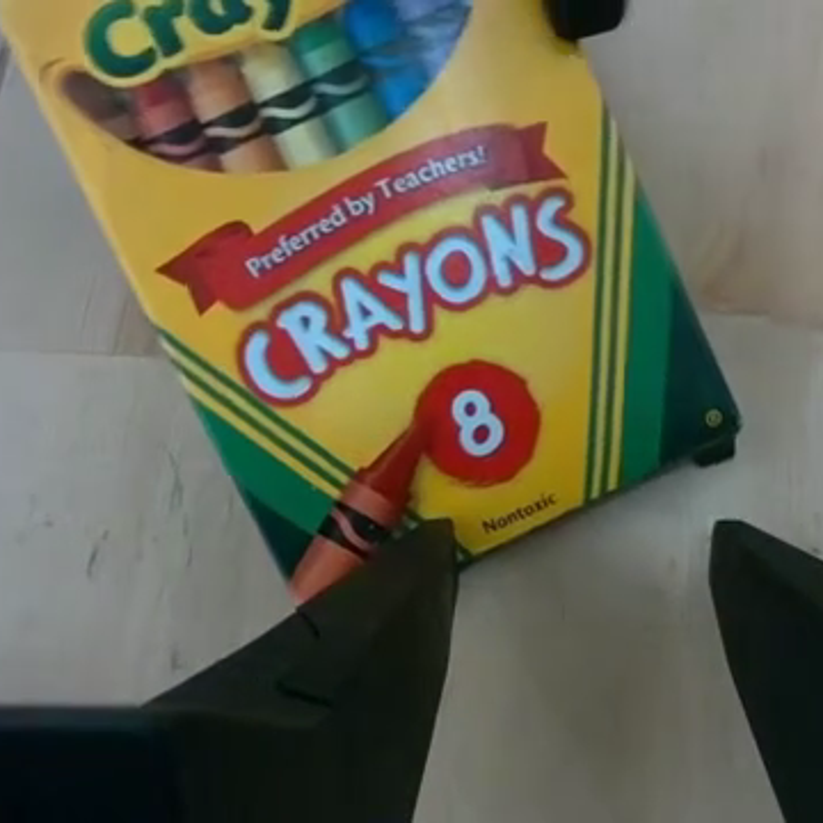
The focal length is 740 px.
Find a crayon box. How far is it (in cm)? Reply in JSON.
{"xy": [348, 158], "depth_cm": 9.6}
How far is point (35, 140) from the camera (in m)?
0.13
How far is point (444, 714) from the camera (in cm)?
10.5
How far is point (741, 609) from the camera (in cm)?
9.5
